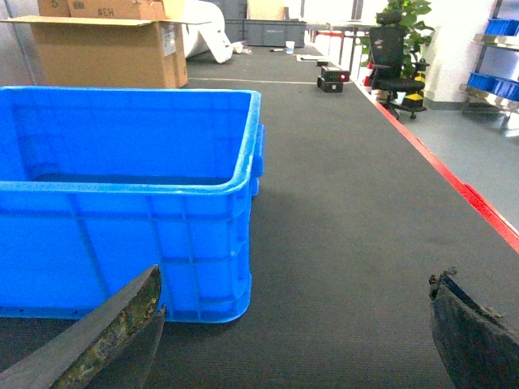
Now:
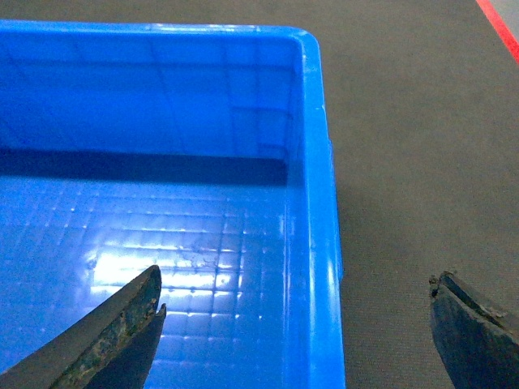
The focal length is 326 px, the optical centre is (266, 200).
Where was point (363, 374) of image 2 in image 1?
[294, 273]
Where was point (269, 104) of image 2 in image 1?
[237, 134]
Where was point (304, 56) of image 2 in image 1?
[252, 101]
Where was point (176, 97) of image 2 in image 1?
[181, 130]
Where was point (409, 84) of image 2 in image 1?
[337, 150]
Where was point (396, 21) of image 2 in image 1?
[332, 122]
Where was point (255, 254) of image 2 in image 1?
hidden
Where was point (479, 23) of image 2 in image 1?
[387, 124]
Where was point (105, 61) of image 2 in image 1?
[144, 107]
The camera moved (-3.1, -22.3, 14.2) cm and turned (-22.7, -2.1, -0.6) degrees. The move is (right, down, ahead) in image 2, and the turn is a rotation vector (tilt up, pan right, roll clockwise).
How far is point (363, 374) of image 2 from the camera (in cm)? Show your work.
Same point in image 1: (294, 273)
Lens distortion: small
Without the rotation = (294, 273) rotated by (22.7, 2.1, 0.6) degrees = (306, 142)
Disparity in y = 142 - 374 = -232 px
Pixels from centre = 142 - 200 = -58 px
Depth = (focal length * move down - pixels from centre * move ahead) / disparity = (326 * (-22.3) - (-58) * 14.2) / (-232) = (-7269.8 - (-823.6)) / (-232) = -6446.2 / (-232) = 27.8 cm
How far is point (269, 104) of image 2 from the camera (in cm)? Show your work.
Same point in image 1: (237, 134)
Lens distortion: small
Without the rotation = (237, 134) rotated by (22.7, 2.1, 0.6) degrees = (247, -21)
Disparity in y = -21 - 104 = -125 px
Pixels from centre = -21 - 200 = -221 px
Depth = (focal length * move down - pixels from centre * move ahead) / disparity = (326 * (-22.3) - (-221) * 14.2) / (-125) = (-7269.8 - (-3138.2)) / (-125) = -4131.6 / (-125) = 33.1 cm
